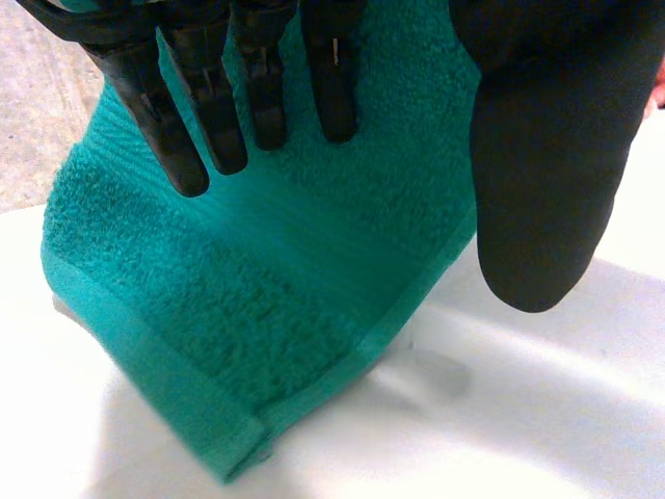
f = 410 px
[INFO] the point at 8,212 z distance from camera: 0.51m.
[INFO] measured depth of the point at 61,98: 0.52m.
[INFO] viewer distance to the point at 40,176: 0.52m.
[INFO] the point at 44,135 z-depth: 0.52m.
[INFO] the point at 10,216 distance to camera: 0.47m.
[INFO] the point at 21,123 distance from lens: 0.50m.
